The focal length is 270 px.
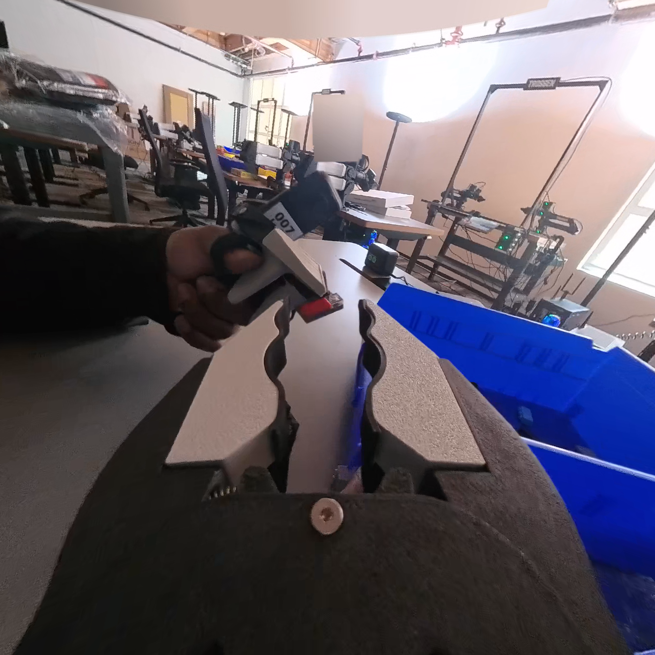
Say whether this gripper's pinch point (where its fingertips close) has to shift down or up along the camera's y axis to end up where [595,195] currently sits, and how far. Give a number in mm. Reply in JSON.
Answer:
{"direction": "up", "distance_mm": 1350}

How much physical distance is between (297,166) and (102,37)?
6.262m

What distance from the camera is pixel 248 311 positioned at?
0.224 meters

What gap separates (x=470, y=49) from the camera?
11.256 feet

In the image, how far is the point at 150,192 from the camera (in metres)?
3.853

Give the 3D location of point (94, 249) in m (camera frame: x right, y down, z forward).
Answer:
(-0.212, -0.071, 0.250)

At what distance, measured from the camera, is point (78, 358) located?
25.3cm

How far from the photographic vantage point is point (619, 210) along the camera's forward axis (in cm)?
272.9

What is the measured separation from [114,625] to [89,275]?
297 mm

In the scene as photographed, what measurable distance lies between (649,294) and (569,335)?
3.584 meters

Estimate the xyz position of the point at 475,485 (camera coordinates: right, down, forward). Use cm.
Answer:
(3.2, 3.4, 6.0)

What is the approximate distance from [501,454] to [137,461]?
0.085 meters

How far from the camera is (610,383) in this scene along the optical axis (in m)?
0.316

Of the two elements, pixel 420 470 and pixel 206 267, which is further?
pixel 206 267

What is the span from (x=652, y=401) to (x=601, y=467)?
0.215 metres

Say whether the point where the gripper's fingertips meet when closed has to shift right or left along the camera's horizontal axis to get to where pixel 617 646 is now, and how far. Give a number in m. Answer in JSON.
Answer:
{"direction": "right", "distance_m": 0.045}

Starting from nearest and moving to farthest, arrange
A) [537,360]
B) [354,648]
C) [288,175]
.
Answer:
1. [354,648]
2. [537,360]
3. [288,175]

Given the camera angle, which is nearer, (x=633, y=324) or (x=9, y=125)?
(x=9, y=125)

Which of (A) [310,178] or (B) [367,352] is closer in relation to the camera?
(B) [367,352]

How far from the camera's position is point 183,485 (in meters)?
0.058

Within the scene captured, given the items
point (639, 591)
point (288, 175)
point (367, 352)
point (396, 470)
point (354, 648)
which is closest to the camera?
point (354, 648)

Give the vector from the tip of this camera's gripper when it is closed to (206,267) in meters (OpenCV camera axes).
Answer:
(-0.096, -0.034, 0.069)

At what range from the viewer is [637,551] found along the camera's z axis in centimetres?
18.7

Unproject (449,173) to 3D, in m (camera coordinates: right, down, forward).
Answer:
(1.715, -2.173, 3.876)

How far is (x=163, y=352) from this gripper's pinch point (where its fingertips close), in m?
0.218

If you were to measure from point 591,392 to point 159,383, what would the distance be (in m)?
0.480

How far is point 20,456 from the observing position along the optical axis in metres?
0.176
